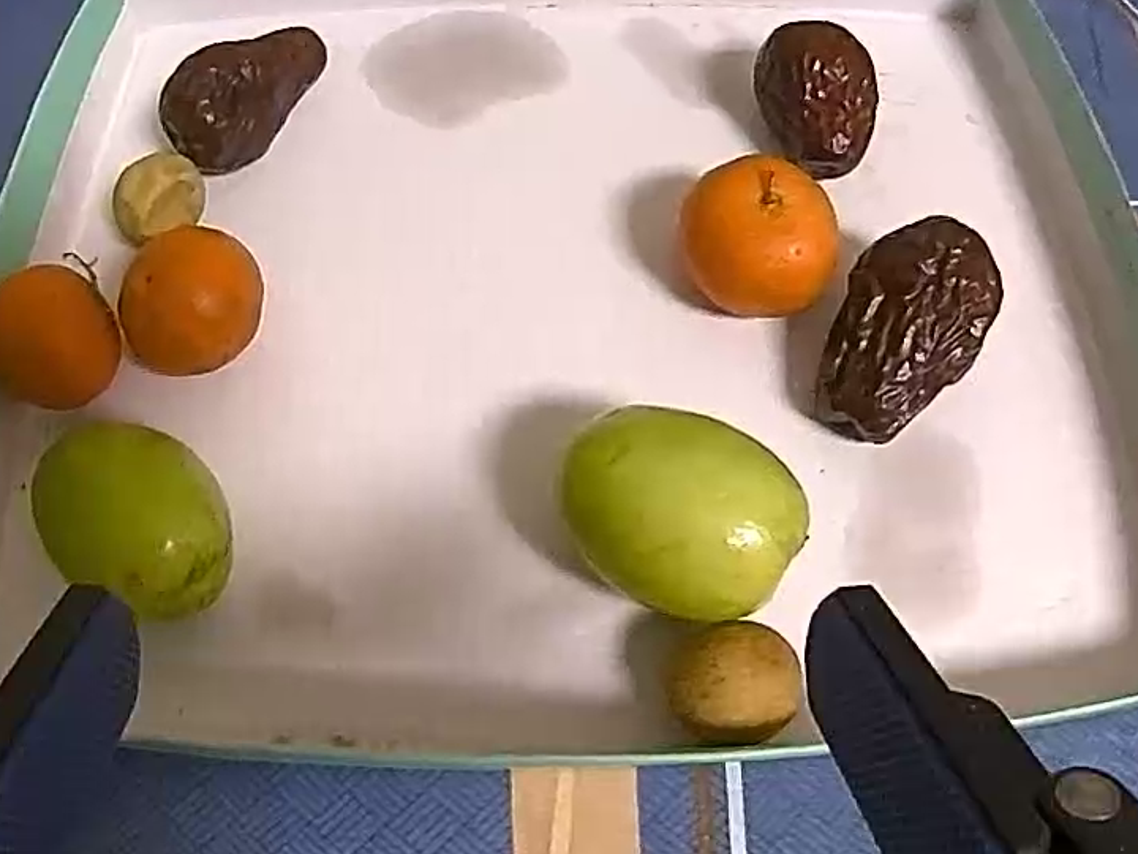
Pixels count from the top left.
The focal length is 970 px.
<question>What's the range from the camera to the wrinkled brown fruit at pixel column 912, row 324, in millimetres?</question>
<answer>199 millimetres</answer>
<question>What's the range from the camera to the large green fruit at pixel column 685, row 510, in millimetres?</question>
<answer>175 millimetres</answer>
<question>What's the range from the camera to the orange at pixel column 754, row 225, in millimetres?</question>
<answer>212 millimetres</answer>
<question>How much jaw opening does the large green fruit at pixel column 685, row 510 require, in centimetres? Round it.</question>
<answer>5 centimetres</answer>
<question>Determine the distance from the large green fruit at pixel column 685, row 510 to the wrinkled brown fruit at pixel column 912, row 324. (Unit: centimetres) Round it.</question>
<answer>7 centimetres</answer>
